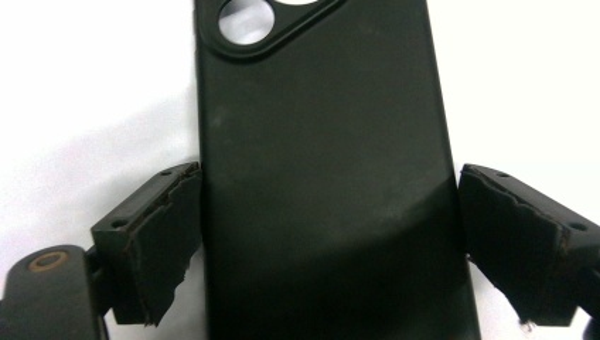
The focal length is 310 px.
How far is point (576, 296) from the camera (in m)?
0.06
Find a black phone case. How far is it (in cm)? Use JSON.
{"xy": [331, 230], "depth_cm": 8.5}
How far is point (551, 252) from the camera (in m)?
0.06
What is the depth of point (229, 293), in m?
0.08
